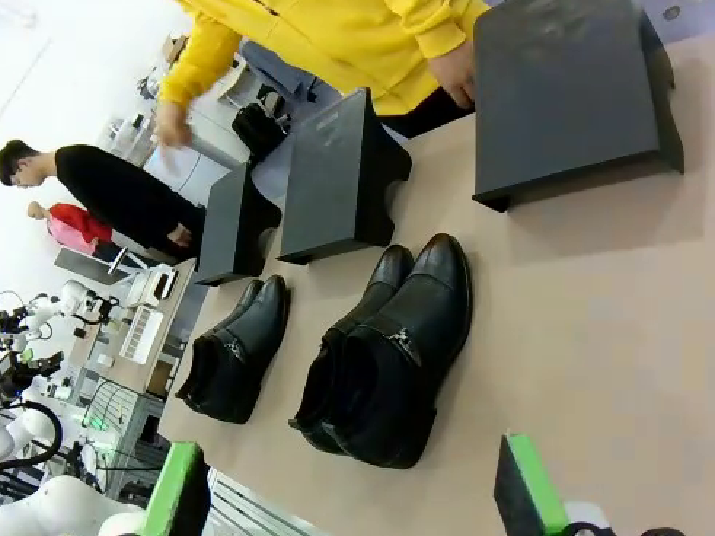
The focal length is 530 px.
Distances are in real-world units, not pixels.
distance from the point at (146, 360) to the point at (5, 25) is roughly 11 ft
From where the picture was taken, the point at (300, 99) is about 14 ft away.
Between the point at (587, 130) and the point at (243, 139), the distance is 13 ft.
